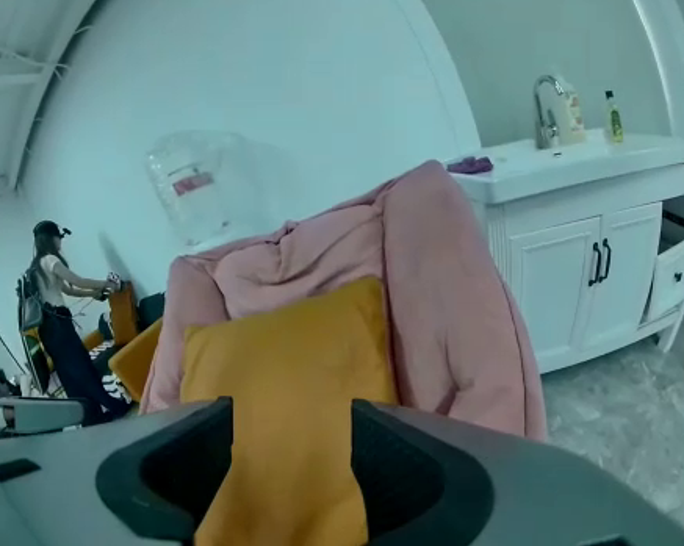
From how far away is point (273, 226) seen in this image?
3.604 ft

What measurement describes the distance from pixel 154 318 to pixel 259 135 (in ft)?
4.967

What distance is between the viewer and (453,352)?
26.7cm

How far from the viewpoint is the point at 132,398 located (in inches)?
36.95

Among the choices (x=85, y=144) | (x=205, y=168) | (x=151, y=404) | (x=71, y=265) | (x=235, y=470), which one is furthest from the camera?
(x=71, y=265)

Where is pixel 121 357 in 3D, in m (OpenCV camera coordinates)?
(-1.173, 0.463, 0.877)

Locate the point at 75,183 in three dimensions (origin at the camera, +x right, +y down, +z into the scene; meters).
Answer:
(-2.100, -0.797, 1.104)

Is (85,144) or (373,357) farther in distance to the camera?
(85,144)

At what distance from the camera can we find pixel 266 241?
47.7 centimetres

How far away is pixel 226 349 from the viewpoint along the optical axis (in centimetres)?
34.2

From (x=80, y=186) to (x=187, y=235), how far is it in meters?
1.507

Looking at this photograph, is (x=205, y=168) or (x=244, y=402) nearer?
(x=244, y=402)

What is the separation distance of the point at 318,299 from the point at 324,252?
0.276 feet

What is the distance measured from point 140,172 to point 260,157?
0.848 m

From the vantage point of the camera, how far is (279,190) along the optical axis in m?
1.024

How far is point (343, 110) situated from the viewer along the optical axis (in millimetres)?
858

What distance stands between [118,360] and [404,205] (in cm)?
148.3

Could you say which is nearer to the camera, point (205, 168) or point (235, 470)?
point (235, 470)

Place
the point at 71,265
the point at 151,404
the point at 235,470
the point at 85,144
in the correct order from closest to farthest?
the point at 235,470 < the point at 151,404 < the point at 85,144 < the point at 71,265

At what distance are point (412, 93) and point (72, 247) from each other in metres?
3.025

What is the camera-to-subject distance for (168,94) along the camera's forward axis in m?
0.845

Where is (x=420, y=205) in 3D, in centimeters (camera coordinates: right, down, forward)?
(11.8, -9.9, 35.1)

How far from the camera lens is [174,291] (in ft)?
1.468
